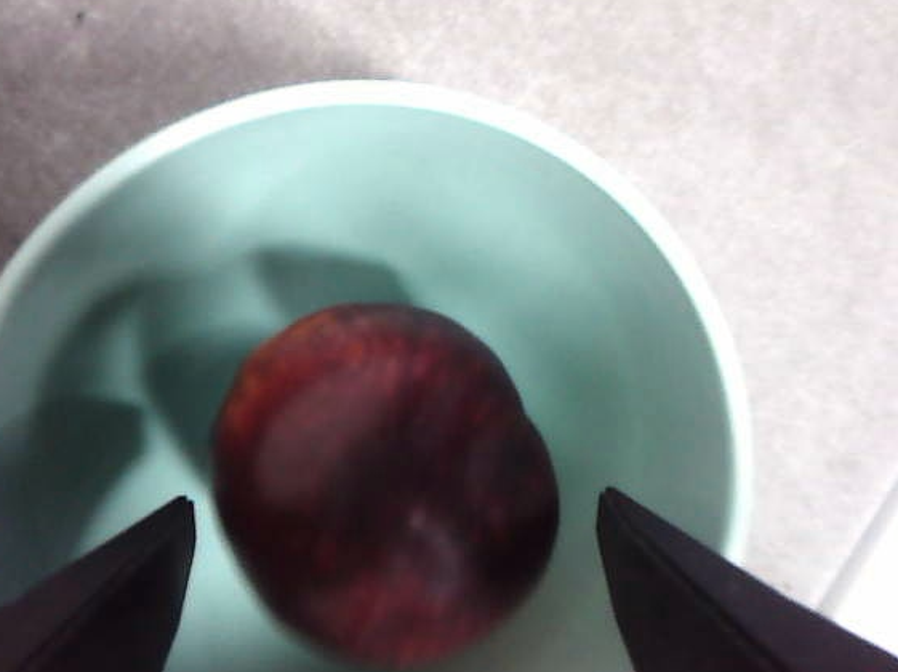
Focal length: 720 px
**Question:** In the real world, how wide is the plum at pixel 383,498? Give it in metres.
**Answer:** 0.050

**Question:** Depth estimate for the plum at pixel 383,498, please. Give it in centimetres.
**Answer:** 10.4

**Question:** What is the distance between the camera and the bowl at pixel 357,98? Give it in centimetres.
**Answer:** 10.5

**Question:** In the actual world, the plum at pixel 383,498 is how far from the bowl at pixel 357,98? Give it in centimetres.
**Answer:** 5.8

